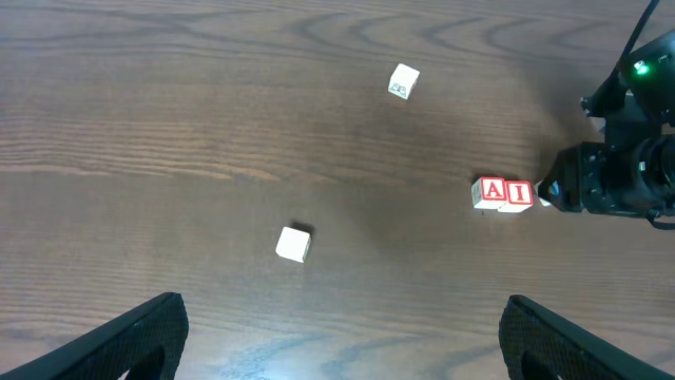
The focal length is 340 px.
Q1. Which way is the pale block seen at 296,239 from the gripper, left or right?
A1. That's left.

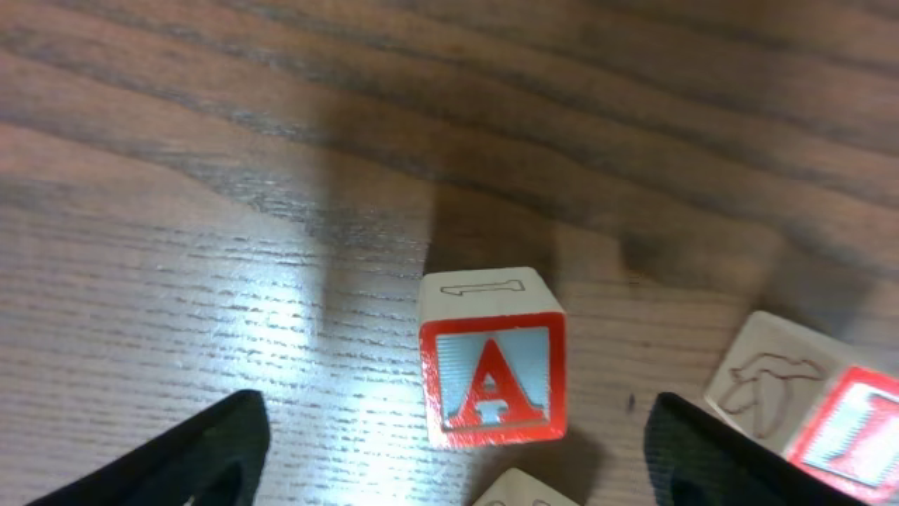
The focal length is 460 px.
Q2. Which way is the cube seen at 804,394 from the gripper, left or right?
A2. That's right.

